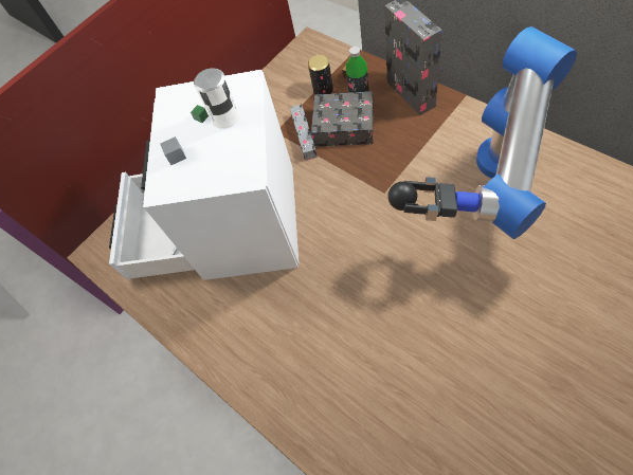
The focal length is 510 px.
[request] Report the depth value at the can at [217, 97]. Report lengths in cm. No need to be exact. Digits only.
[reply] 106
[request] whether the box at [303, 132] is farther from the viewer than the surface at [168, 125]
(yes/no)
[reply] Yes
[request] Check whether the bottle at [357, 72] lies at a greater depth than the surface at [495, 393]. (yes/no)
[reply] Yes
